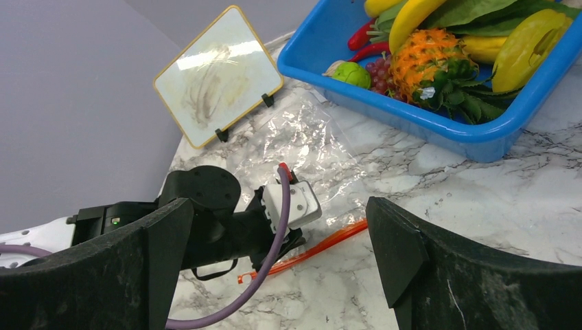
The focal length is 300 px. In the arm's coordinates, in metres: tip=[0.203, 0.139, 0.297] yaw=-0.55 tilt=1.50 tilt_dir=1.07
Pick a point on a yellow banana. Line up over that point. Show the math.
Yellow banana: at (482, 47)
Going straight down, the gripper lands at: (428, 296)
Offset right in the image ≈ 0.158 m
Offset up in the image ≈ 0.275 m
Image right, in the arm's axes = (cos(yaw), sin(yaw)) = (cos(-0.55), sin(-0.55)) = (0.853, -0.523)
Image up, in the arm's axes = (-sin(yaw), cos(yaw)) = (0.523, 0.853)
Move = offset right × image right + offset up × image up = 0.158 × (0.853, -0.523) + 0.275 × (0.523, 0.853) = (0.279, 0.152) m
New position = tip + move = (0.203, 0.139) + (0.279, 0.152) = (0.482, 0.291) m
Distance to move = √(0.279² + 0.152²) = 0.318 m
Lined up to begin with (within 0.02 m)? 0.318 ≥ 0.02, so no
